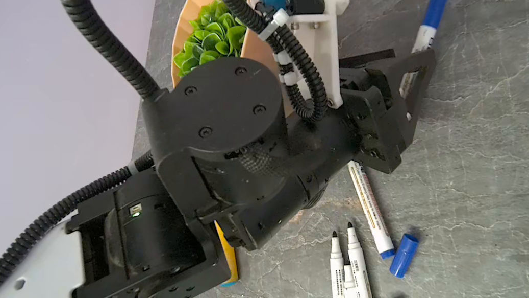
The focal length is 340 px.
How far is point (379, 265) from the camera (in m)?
0.320
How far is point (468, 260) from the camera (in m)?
0.270
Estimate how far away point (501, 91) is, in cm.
26.6
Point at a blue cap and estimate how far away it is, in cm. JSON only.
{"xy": [407, 247], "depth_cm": 29.3}
